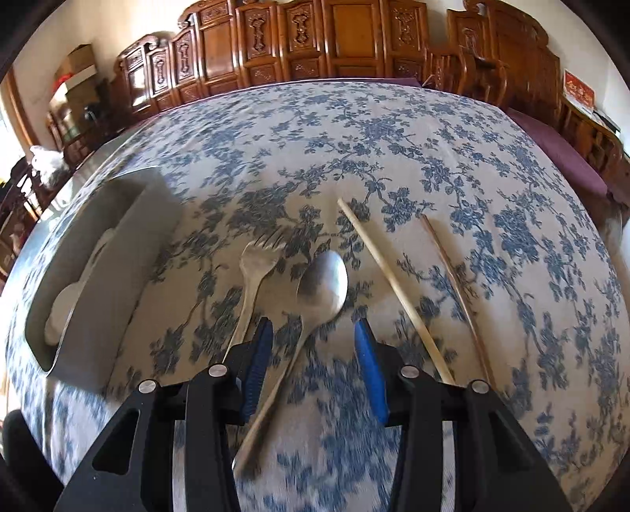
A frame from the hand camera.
<question>How far from the camera would you say the metal fork is, in centimetres? Format: JSON</question>
<answer>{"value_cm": 16.4}</answer>
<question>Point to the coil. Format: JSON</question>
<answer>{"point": null}</answer>
<question>Identify the one closer to the camera: the point at <184, 99> or the metal spoon. Format: JSON</question>
<answer>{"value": "metal spoon"}</answer>
<question>Identify whichever of the tray and the point at <262, 217> lies farther from the camera. Format: JSON</question>
<answer>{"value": "point at <262, 217>"}</answer>
<question>Point to the darker chopstick. Format: JSON</question>
<answer>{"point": [453, 276]}</answer>
